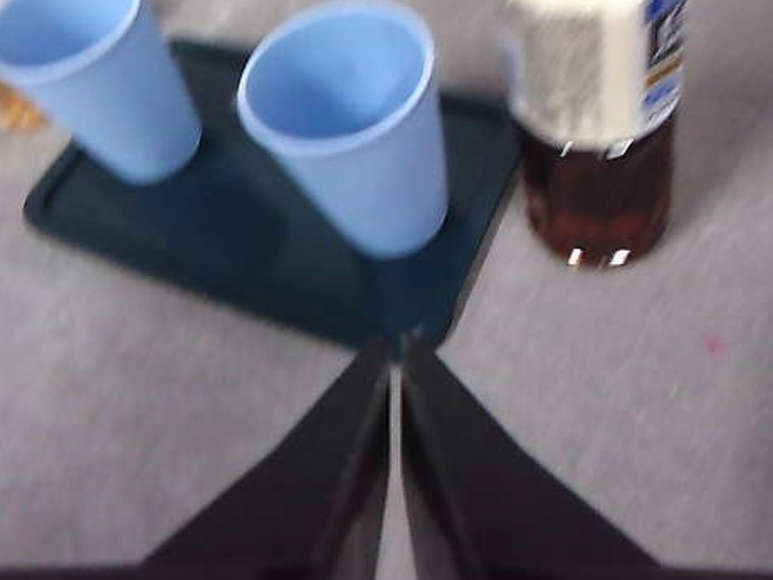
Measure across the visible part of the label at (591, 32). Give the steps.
Actual size ≈ 5.4 cm
Edges: (504, 43), (683, 21)
Size in the image = √((683 − 504)² + (43 − 21)²) = 180 px
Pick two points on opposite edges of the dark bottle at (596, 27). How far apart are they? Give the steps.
Actual size ≈ 5.3 cm
Edges: (506, 21), (680, 34)
Size in the image = √((680 − 506)² + (34 − 21)²) = 174 px
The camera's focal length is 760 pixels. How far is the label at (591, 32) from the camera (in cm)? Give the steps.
Depth = focal length × actual size ÷ size in the image = 760 × 5.4 ÷ 180 = 22.8 cm
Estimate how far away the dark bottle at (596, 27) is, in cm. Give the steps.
Depth = focal length × actual size ÷ size in the image = 760 × 5.3 ÷ 174 = 23.1 cm
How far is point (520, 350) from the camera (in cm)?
34.2
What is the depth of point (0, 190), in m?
0.47
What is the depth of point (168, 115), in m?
0.41
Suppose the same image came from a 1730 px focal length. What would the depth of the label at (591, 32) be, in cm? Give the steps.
Depth = focal length × actual size ÷ size in the image = 1730 × 5.4 ÷ 180 = 51.9 cm
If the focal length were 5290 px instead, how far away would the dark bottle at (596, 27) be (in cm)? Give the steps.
Depth = focal length × actual size ÷ size in the image = 5290 × 5.3 ÷ 174 = 161.1 cm
